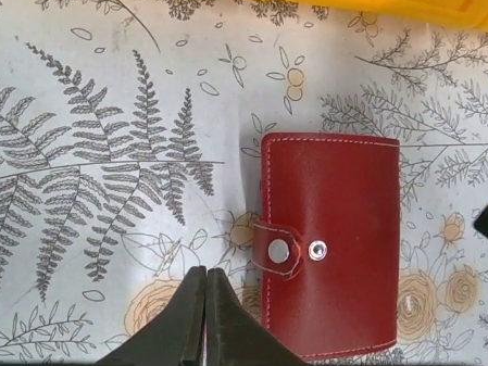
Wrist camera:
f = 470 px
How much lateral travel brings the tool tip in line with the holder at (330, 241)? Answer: 5.5 cm to the right
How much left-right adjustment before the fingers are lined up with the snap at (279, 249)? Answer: 3.1 cm to the right
